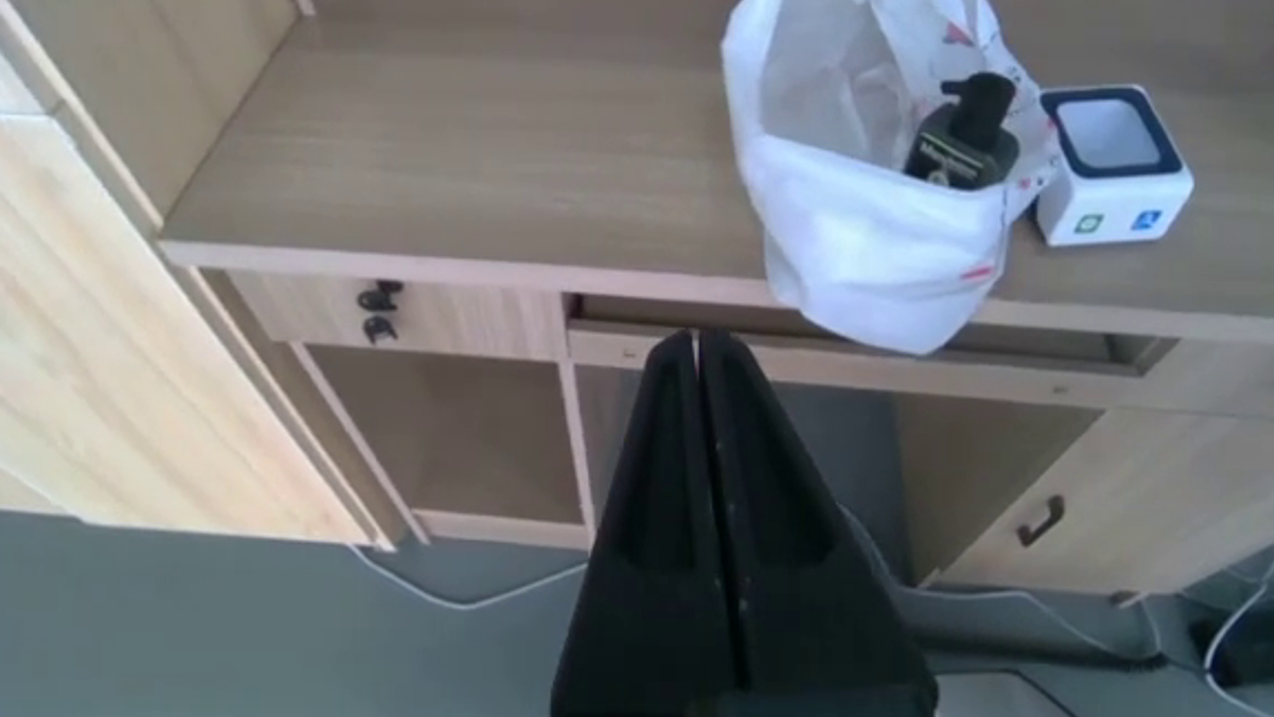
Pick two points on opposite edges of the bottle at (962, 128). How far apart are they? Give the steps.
Actual size ≈ 6.1 cm
Edge pixels: (930, 116), (1017, 149)
Size in the image = √((1017 - 930)² + (149 - 116)²) = 93 px
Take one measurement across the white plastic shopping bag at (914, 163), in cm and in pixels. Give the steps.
Actual size ≈ 20.8 cm
Edge pixels: (739, 163), (1053, 163)
Size in the image = 1053 - 739 = 314 px
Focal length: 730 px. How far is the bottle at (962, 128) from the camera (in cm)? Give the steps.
Depth = focal length × actual size / size in the image = 730 × 6.1 / 93 = 47.9 cm
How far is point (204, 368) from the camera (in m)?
0.725
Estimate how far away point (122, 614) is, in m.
1.129
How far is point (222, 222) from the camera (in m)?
0.578
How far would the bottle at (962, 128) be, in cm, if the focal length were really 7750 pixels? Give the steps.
Depth = focal length × actual size / size in the image = 7750 × 6.1 / 93 = 508.3 cm
